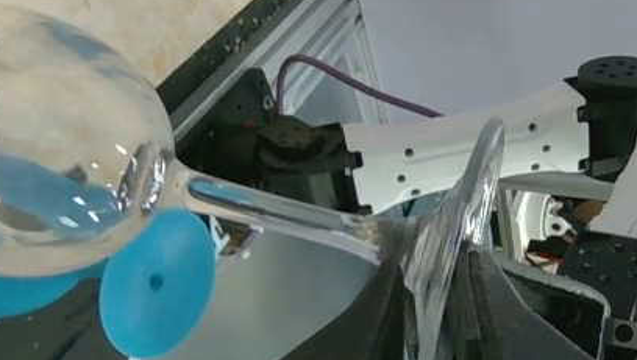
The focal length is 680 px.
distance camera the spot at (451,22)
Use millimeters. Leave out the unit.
784
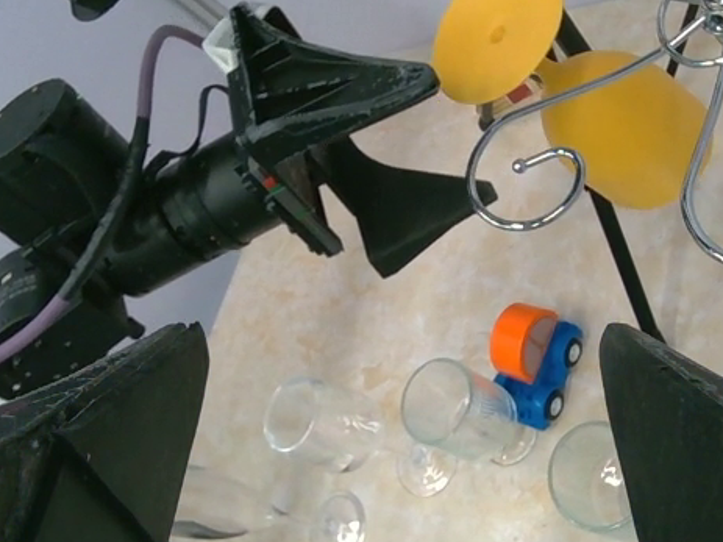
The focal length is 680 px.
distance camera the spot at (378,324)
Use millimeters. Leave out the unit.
758
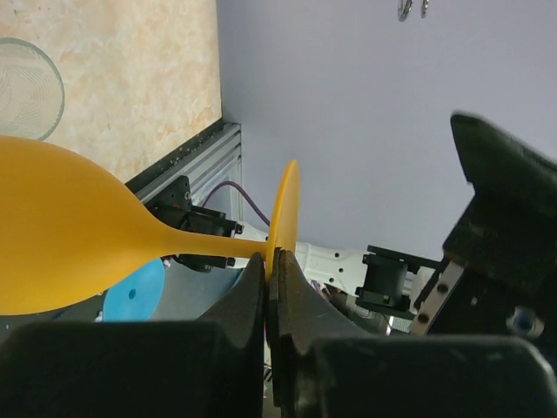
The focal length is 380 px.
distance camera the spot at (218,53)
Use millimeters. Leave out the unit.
667
